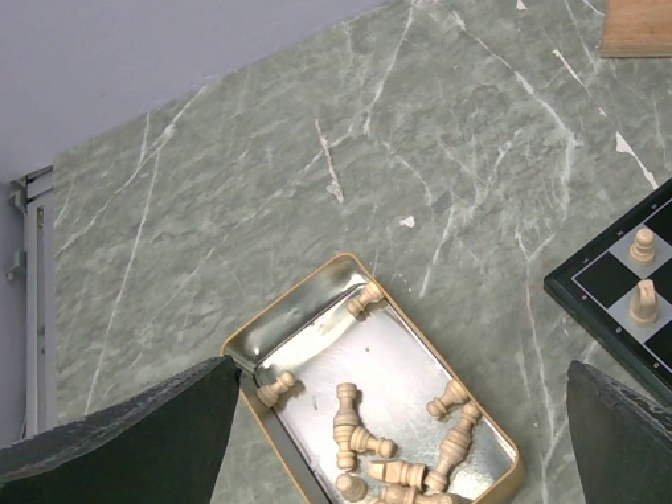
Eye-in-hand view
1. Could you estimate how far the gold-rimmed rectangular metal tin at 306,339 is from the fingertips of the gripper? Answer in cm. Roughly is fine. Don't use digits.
Twenty-nine centimetres.
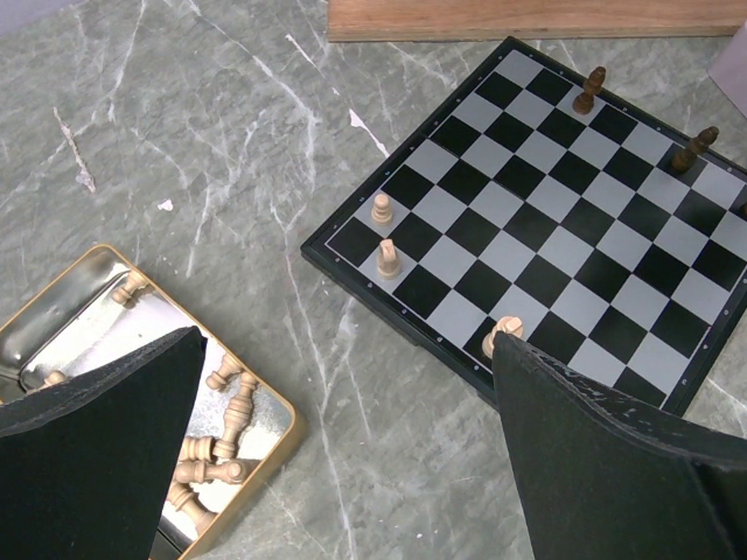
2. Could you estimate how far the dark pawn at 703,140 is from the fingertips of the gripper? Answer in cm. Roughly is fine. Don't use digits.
Thirty-six centimetres.
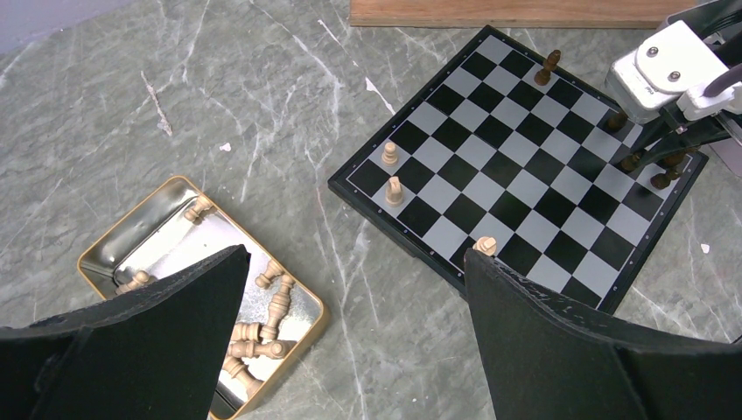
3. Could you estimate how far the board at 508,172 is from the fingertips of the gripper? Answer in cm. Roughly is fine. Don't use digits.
Twenty-eight centimetres.
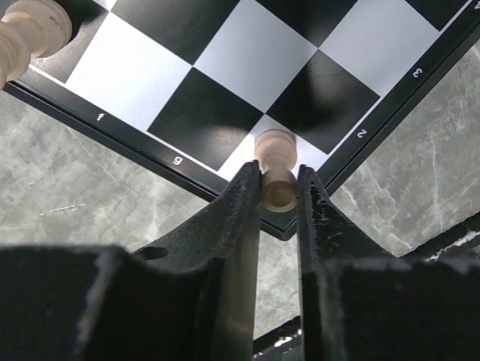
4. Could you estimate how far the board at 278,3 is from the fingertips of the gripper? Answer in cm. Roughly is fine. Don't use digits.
Six centimetres.
